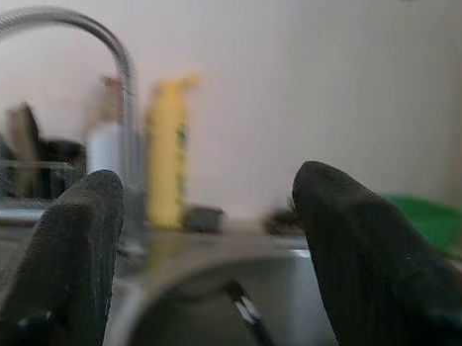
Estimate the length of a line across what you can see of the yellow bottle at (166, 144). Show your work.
Real size ≈ 18.8 cm
Edges: (158, 227), (174, 79)
Size in the image = √((174 - 158)² + (227 - 79)²) = 149 px
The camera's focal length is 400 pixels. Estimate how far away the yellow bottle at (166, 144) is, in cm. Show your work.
Depth = focal length × real size / size in the image = 400 × 18.8 / 149 = 50.5 cm
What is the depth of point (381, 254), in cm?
6.2
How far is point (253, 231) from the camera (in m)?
0.52
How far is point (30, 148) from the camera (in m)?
0.46
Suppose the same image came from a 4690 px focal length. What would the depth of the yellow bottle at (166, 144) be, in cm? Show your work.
Depth = focal length × real size / size in the image = 4690 × 18.8 / 149 = 591.8 cm
